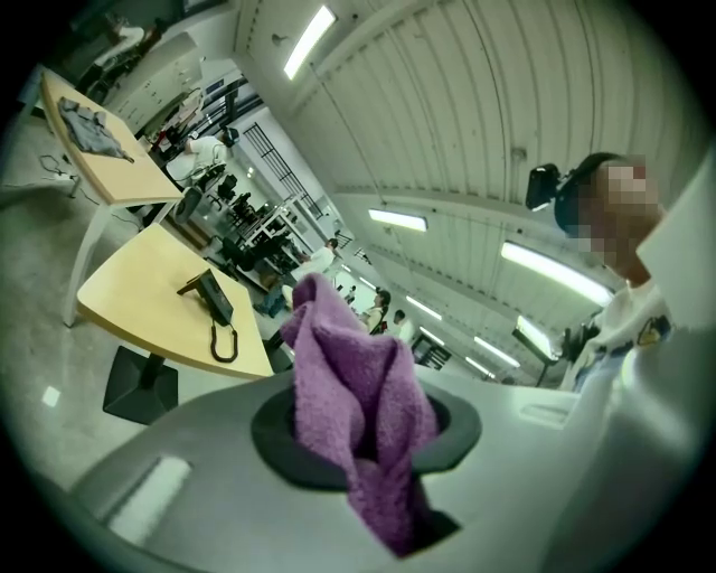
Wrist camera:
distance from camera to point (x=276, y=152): 514.5 cm
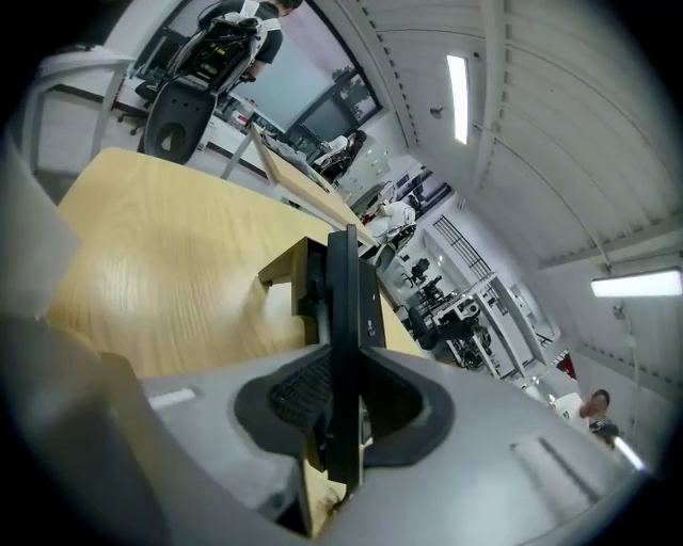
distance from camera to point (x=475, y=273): 509.6 cm
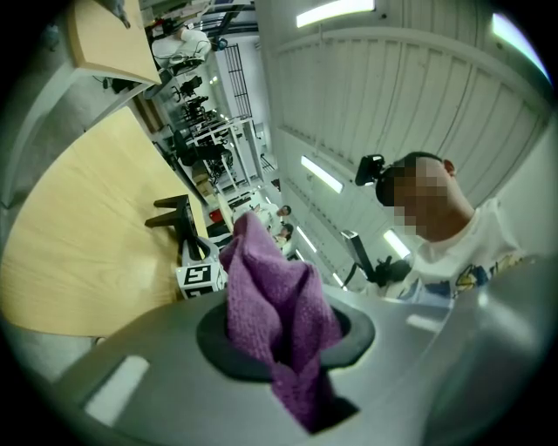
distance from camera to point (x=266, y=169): 693.4 cm
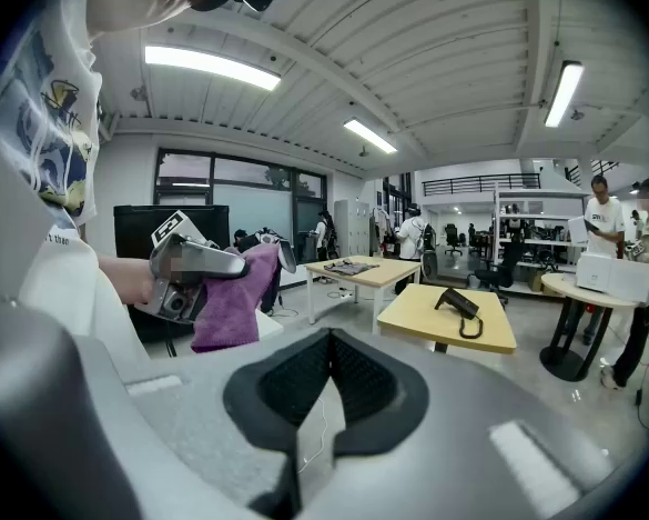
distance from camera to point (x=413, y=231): 182.7 cm
